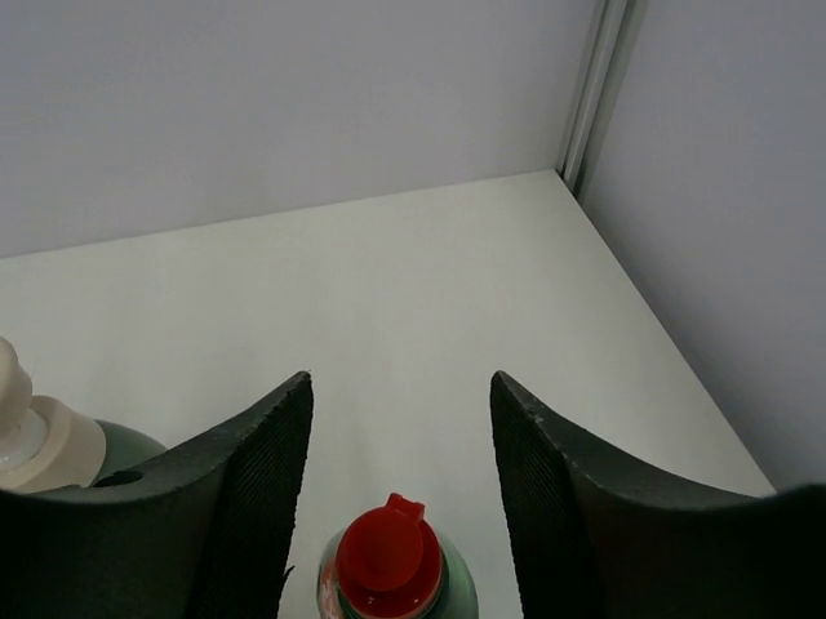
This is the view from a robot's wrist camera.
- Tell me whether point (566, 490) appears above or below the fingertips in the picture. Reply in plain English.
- In the picture, point (566, 490) is below the fingertips.
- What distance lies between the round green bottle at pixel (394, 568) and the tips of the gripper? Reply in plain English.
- Measured at the fingertips, my distance to the round green bottle at pixel (394, 568) is 1.9 in.
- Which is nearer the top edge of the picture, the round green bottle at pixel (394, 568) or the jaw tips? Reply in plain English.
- The jaw tips are closer to the top edge than the round green bottle at pixel (394, 568).
